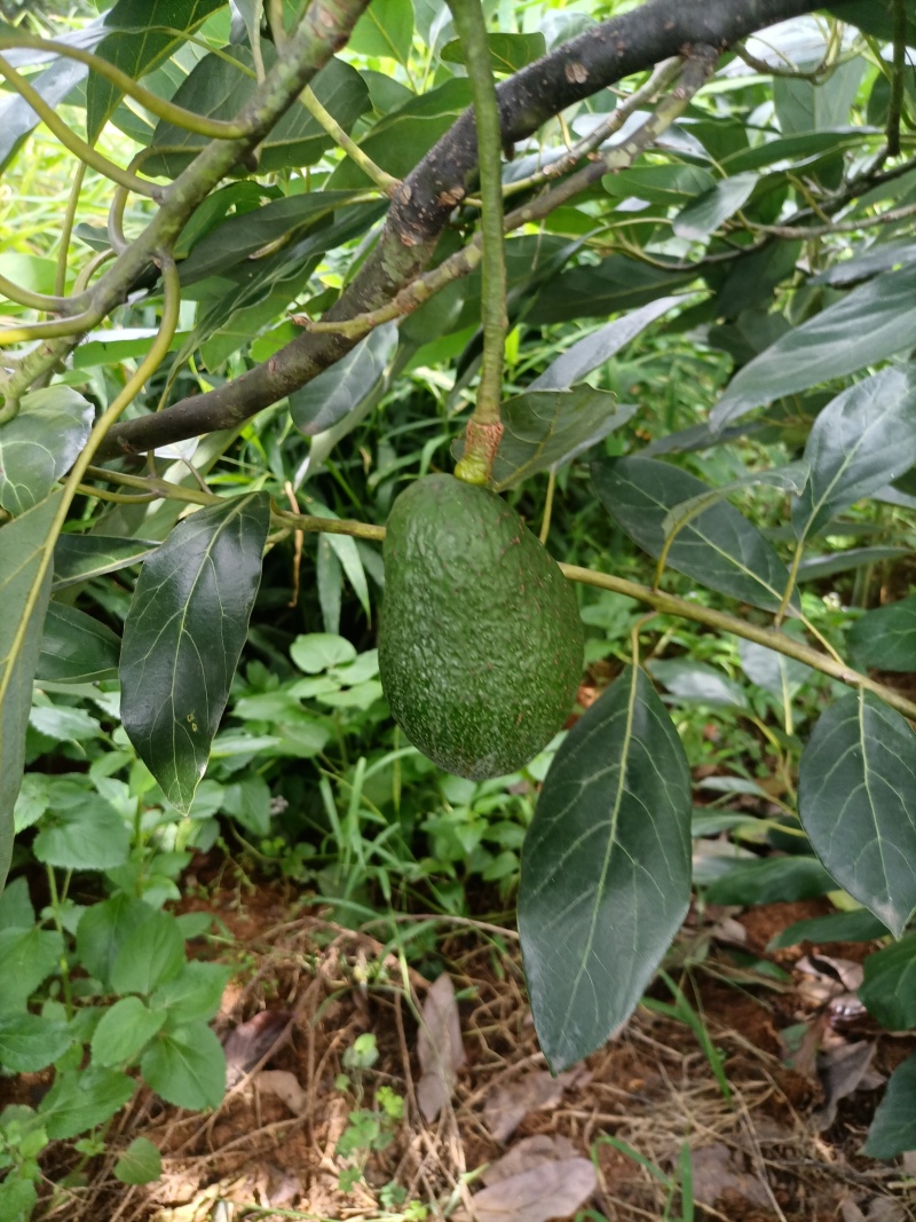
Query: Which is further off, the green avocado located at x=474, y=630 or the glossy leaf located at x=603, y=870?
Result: The glossy leaf is more distant.
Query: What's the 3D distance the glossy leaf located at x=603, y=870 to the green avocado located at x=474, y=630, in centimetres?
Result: About 12.3 centimetres apart.
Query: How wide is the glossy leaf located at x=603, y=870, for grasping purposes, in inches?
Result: Looks like 2.5 inches.
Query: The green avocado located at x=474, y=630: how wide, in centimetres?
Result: 6.7 centimetres, roughly.
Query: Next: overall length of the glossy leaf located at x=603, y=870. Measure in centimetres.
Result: Roughly 15.3 centimetres at its longest.
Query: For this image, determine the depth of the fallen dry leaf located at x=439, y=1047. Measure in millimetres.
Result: It's roughly 735 millimetres from the lens.
